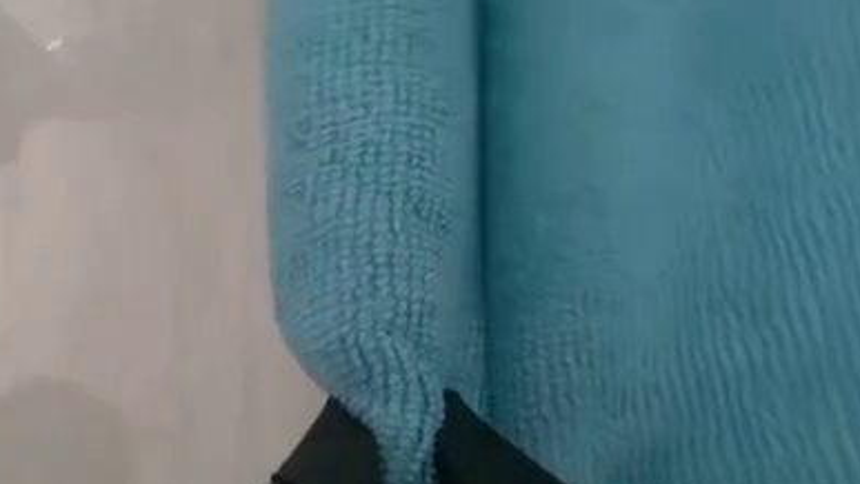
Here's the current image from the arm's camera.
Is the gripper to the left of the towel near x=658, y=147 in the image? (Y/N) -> Y
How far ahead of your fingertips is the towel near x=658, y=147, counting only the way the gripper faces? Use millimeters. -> About 32 millimeters
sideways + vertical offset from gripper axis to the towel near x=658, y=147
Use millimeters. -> Right 46 millimeters / up 36 millimeters
